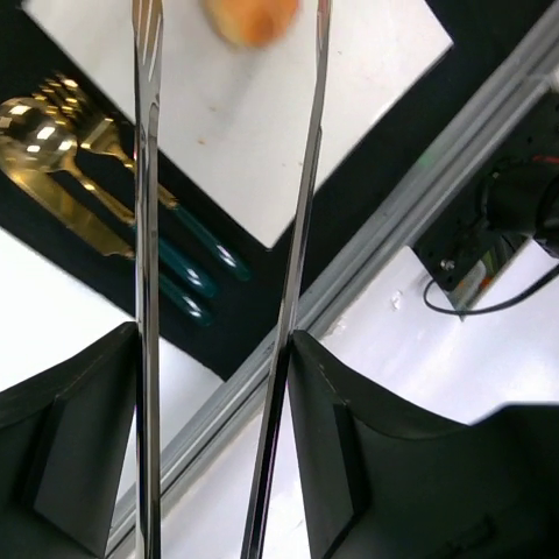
Measured left/right from the fingertips, the bread sits 0.6 inches to the right.
Relative to the camera, the bread sits at a depth of 10.4 inches.
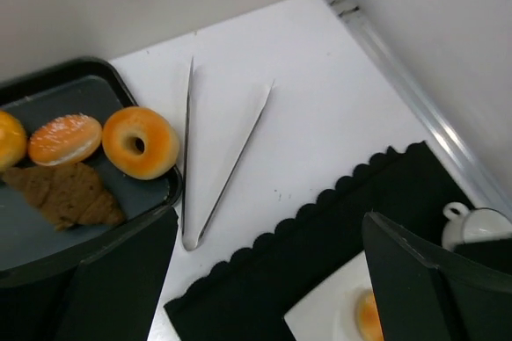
Measured left/right from the fingertips, the bread at (12, 133) sits 12.0 inches to the left.
Relative to the camera, the black tray at (86, 86) sits at a depth of 18.3 inches.
